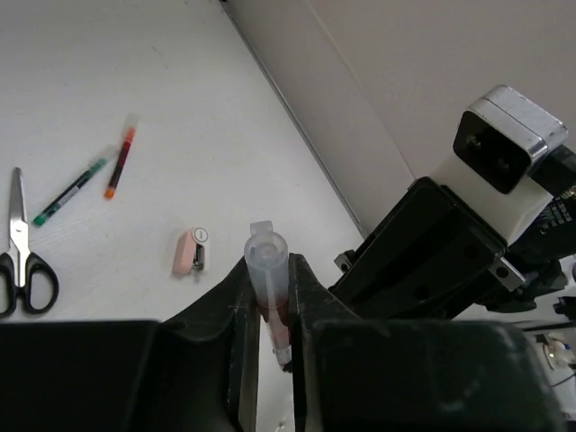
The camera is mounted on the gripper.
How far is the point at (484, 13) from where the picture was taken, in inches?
about 24 inches
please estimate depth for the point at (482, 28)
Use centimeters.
about 63 centimeters
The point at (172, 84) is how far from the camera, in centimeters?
about 58 centimeters
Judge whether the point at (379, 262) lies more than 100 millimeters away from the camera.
yep
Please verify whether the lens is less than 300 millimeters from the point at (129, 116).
nope
